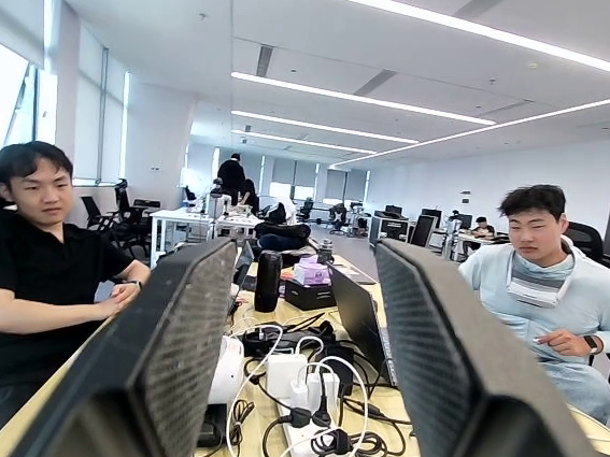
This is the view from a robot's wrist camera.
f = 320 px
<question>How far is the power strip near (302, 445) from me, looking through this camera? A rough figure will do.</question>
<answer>52 cm</answer>
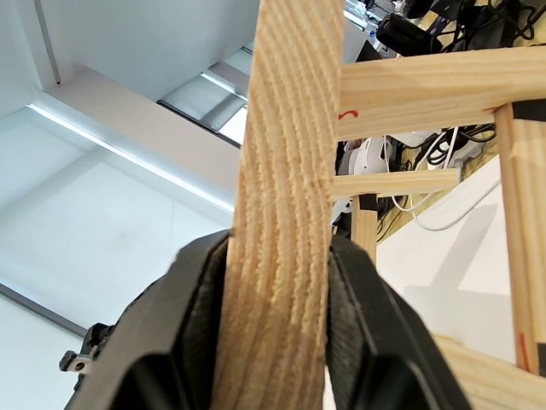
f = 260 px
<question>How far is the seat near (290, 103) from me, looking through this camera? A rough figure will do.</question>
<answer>8 cm</answer>
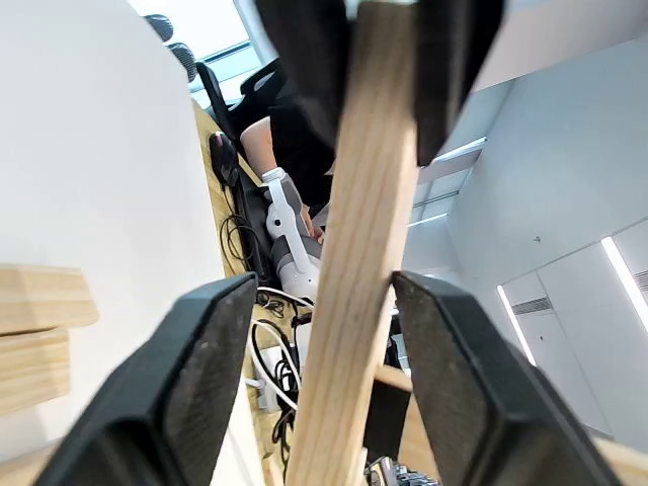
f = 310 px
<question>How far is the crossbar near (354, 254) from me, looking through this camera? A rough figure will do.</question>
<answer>10 cm</answer>
